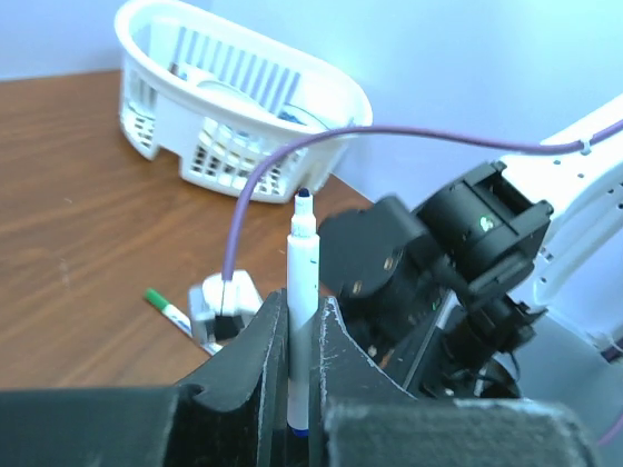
Depth to the surface at (522,236), please. Use centimeters.
=> 28.3
I'd like the distance from the camera to the surface at (463,415). Use centimeters.
=> 3.3
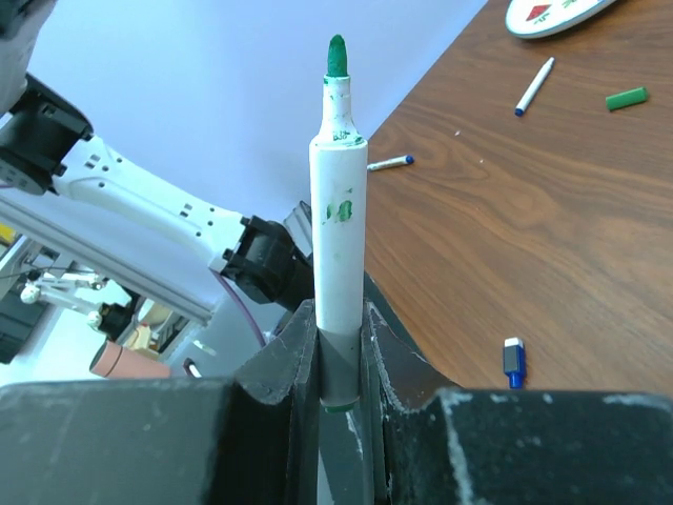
Depth to the surface at (494,409), please. Use centimeters.
=> 3.2
I'd like the distance from the camera to the surface at (594,352). Use centimeters.
=> 28.6
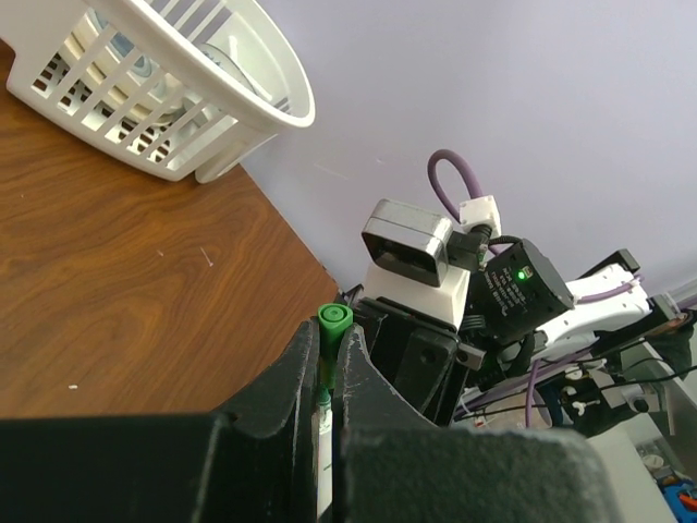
Depth to the surface at (474,80), please. Use centimeters.
=> 61.4
I'd like the distance from the camera to the surface at (199,116). Use centimeters.
=> 43.0
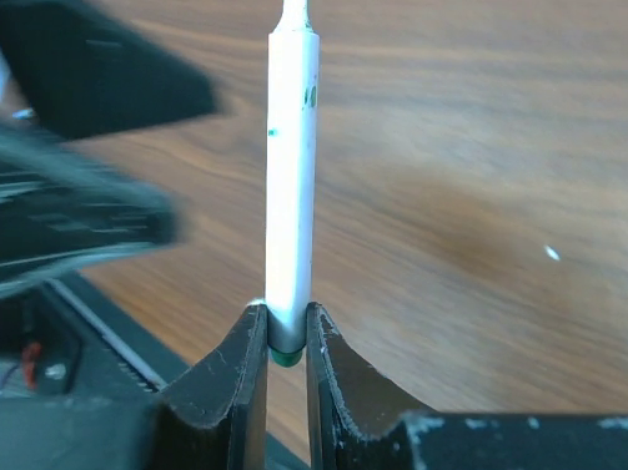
Depth to the surface at (272,434), please. Use centimeters.
=> 29.6
I'd like the distance from the camera to the surface at (321,324). Use centimeters.
=> 12.3
